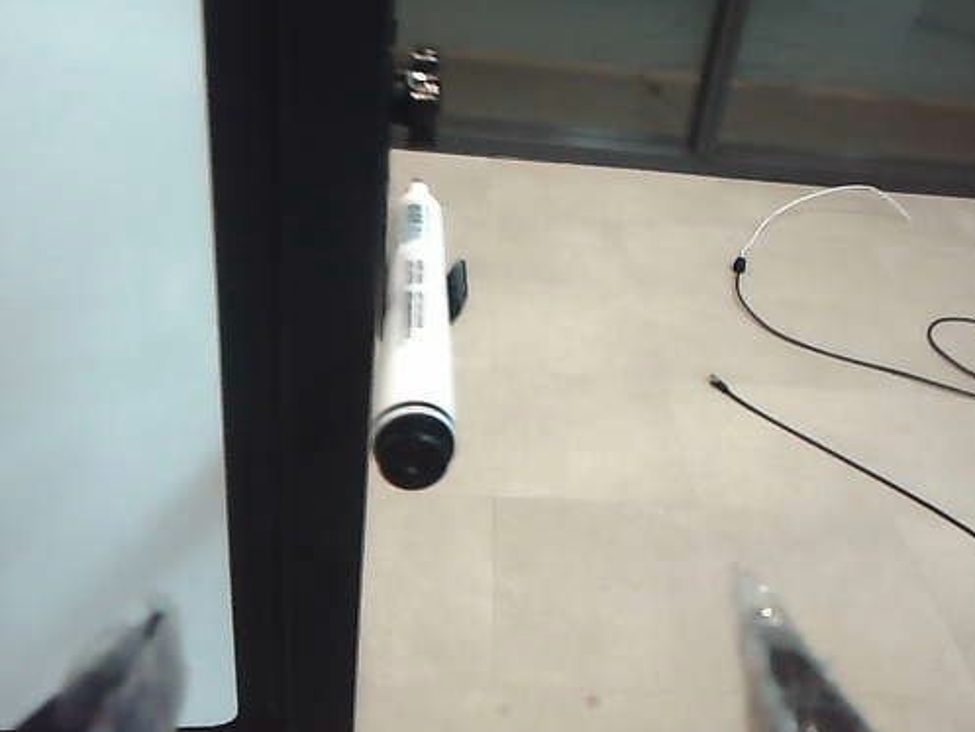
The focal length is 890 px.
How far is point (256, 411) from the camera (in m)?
0.22
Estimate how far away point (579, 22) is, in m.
2.23
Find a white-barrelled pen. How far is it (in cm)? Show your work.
Pixel: (416, 348)
Edges: (382, 332), (452, 338)
Size in pixels = √((452 − 382)² + (338 − 332)²) = 70 px
Actual size ≈ 1.5 cm
Distance = focal length × actual size ÷ size in pixels = 890 × 1.5 ÷ 70 = 19.1 cm
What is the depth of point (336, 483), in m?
0.23
